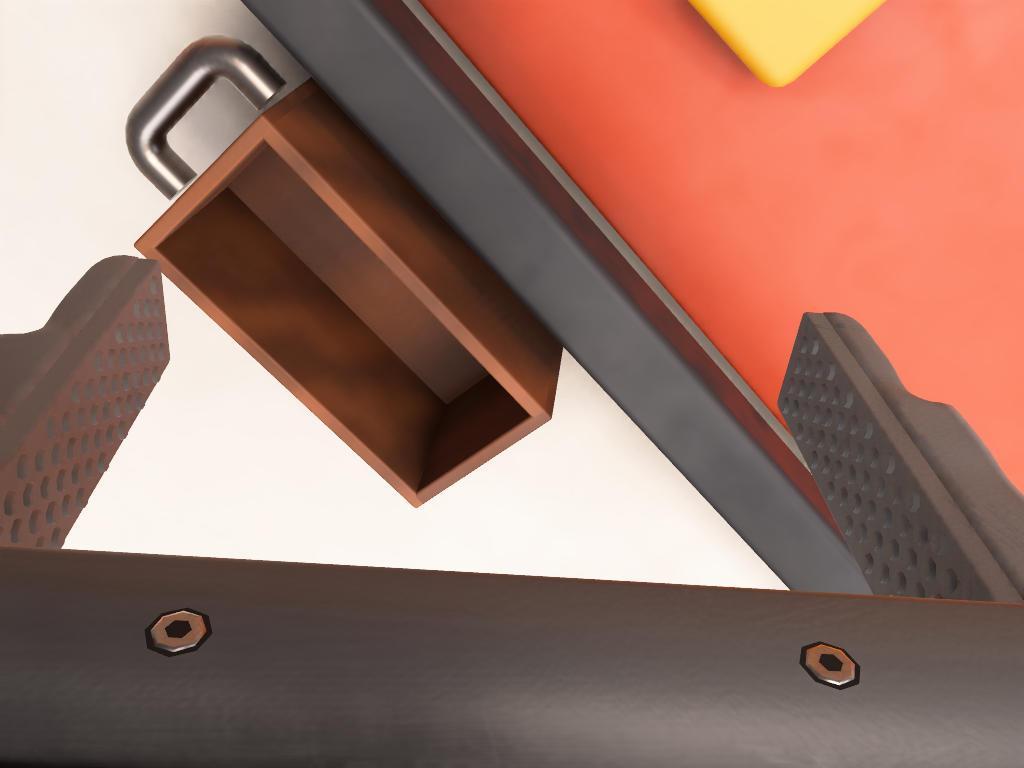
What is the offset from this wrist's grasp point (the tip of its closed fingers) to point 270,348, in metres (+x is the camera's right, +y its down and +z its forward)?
(-0.070, -0.002, 0.120)

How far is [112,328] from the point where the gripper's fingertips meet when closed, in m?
0.061

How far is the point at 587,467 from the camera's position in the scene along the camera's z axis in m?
0.380

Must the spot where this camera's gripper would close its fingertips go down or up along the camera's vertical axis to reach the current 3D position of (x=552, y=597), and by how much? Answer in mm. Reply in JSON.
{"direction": "down", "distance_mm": 26}

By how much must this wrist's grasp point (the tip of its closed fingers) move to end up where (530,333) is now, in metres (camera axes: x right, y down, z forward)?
(0.011, -0.008, 0.139)

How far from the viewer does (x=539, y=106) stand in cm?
29.9

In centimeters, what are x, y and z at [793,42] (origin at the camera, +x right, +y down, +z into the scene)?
(7.9, -9.6, 25.8)

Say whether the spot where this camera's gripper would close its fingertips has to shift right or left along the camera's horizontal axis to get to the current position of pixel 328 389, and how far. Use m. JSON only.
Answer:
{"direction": "left", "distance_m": 0.054}

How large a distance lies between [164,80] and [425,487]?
14.6 centimetres

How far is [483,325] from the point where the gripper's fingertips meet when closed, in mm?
115

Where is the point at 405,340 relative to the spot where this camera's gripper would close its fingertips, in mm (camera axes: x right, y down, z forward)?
(-34, -7, 173)

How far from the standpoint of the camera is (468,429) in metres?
0.311

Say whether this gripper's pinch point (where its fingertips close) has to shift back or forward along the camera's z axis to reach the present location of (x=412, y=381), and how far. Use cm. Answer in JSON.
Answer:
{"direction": "forward", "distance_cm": 17.5}

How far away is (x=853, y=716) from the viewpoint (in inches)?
2.70

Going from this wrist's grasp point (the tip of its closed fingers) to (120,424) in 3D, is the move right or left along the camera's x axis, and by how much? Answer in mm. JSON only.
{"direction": "left", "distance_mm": 55}

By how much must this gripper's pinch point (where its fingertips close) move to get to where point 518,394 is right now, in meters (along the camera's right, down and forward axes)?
(0.007, 0.012, 0.114)

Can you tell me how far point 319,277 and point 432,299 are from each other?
0.079 meters

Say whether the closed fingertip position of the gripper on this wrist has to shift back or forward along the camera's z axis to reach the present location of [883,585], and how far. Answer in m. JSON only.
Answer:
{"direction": "back", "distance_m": 0.037}

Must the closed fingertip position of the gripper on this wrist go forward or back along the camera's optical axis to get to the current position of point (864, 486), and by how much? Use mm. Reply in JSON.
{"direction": "back", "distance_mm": 30}

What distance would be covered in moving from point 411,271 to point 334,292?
7.7cm
